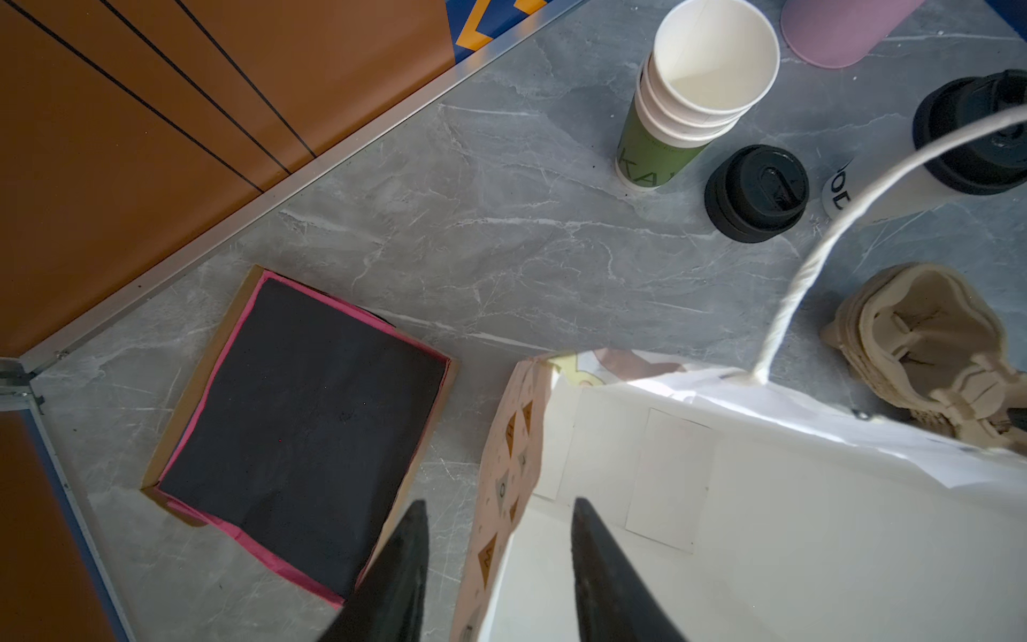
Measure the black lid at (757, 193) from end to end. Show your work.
Actual size: about 8.8 cm
Endpoints: (727, 159), (788, 228)
Size in the image = sqrt((788 - 727)^2 + (228 - 159)^2) = 92 px
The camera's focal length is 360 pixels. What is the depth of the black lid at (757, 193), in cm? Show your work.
Depth = focal length * actual size / size in the image = 360 * 8.8 / 92 = 34.4 cm
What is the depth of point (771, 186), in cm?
35.3
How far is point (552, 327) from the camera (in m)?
0.374
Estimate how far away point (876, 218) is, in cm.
35.5
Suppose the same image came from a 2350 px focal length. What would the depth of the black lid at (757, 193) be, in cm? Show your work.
Depth = focal length * actual size / size in the image = 2350 * 8.8 / 92 = 224.8 cm
